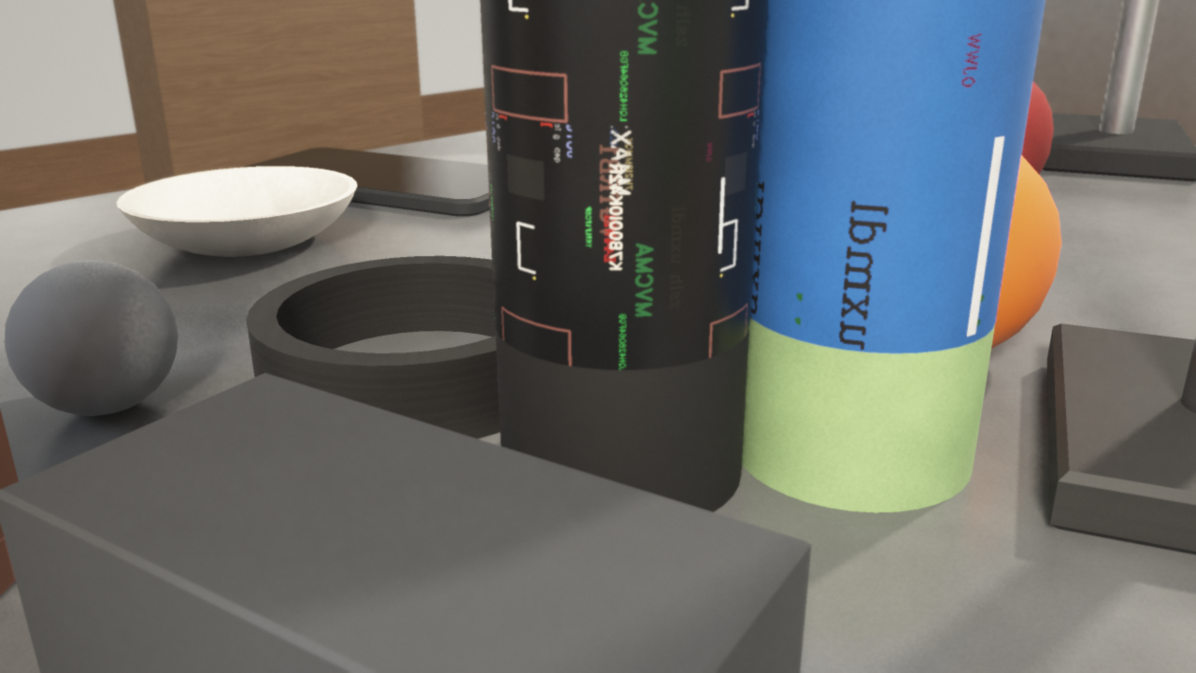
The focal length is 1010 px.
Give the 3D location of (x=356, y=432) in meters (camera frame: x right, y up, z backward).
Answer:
(-0.045, -0.018, -0.186)

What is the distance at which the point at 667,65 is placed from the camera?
0.618ft

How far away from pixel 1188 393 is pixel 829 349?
0.325ft

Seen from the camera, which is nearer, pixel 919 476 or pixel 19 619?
pixel 19 619

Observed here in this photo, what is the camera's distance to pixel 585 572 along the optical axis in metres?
0.145

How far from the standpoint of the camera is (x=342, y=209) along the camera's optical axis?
1.398ft

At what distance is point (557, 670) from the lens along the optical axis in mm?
126

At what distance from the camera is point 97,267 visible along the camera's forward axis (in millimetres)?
269

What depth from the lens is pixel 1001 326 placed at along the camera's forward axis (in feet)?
0.938

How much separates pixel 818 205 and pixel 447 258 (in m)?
0.157

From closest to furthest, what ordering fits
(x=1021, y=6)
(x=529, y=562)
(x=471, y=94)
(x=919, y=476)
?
(x=529, y=562) → (x=1021, y=6) → (x=919, y=476) → (x=471, y=94)

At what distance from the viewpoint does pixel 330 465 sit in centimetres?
17.4

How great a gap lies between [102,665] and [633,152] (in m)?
0.129

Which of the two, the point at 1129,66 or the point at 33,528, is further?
the point at 1129,66

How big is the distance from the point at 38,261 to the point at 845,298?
0.346 metres

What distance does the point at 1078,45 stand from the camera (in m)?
3.133

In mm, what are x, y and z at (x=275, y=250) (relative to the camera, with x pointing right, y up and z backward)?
(-134, 36, -417)
